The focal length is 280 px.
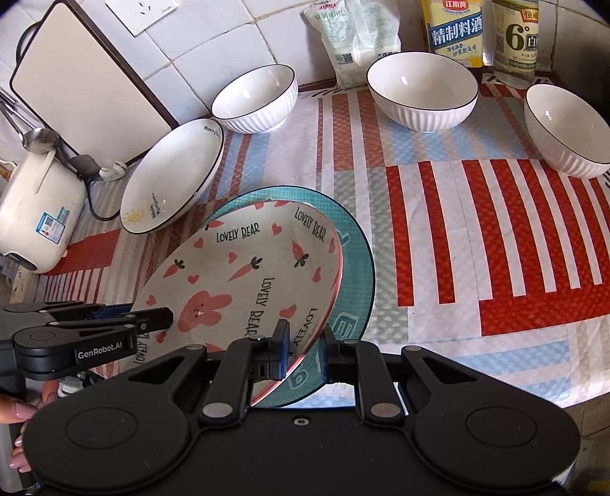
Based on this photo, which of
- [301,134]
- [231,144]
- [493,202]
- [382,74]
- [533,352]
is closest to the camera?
[533,352]

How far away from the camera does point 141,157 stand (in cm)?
46.0

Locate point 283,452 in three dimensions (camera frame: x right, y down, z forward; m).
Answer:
(-0.003, 0.036, 0.046)

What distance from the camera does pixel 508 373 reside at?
0.157 m

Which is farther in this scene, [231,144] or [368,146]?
[231,144]

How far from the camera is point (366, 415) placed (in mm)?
55

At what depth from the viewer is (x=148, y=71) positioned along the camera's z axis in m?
0.330

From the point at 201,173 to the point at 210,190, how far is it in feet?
0.138

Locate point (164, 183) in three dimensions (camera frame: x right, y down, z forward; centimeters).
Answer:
(-20.3, -12.3, 38.3)

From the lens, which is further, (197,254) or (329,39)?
(329,39)

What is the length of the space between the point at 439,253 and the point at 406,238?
0.101ft

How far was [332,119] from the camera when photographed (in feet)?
1.026

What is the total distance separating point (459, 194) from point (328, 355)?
0.207m

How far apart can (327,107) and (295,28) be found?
0.417 feet

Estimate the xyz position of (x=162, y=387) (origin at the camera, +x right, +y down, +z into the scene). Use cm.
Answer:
(-3.5, 3.1, 6.2)

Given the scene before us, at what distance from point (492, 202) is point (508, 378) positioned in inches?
5.96

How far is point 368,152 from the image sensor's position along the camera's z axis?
0.274m

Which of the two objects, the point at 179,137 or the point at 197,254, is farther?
the point at 179,137

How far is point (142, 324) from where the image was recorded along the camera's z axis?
0.174 m

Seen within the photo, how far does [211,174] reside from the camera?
31.5 cm

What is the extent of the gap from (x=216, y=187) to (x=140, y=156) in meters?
0.261

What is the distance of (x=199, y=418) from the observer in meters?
0.053

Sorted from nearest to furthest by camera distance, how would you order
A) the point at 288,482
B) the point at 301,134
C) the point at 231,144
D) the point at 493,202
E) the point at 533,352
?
the point at 288,482, the point at 533,352, the point at 493,202, the point at 301,134, the point at 231,144
